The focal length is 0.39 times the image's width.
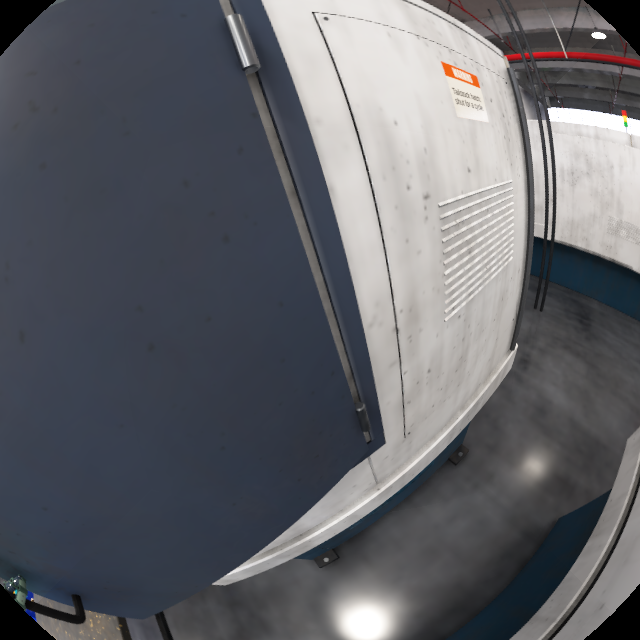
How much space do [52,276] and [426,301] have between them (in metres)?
0.366

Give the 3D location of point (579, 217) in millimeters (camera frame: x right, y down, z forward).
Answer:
(2027, -801, 1065)

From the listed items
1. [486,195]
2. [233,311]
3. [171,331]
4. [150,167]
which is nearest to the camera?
[150,167]

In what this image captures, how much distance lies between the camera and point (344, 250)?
21.6 cm

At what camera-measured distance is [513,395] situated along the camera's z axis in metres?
1.089

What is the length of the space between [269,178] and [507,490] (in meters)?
1.365

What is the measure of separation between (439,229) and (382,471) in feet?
1.640

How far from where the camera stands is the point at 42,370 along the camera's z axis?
75mm

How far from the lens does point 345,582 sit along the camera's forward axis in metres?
0.622

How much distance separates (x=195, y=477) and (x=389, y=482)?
1.691 feet

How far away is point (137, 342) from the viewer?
11.8cm

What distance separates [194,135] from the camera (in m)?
0.106

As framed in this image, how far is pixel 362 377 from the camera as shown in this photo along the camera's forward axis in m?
0.295

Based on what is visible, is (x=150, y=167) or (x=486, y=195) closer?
(x=150, y=167)

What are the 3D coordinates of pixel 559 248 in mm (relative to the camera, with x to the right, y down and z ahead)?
(2188, -653, 1466)

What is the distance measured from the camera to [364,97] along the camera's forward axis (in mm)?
165

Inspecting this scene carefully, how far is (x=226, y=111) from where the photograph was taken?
11.2 centimetres

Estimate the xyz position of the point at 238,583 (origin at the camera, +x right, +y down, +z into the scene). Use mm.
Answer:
(-384, 1240, 655)

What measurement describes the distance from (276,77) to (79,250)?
0.181 meters

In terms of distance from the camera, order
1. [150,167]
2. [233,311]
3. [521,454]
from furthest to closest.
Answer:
[521,454], [233,311], [150,167]

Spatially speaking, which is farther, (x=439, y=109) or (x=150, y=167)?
(x=439, y=109)

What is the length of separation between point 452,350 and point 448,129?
14.21 inches

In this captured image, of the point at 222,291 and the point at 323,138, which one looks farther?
the point at 323,138
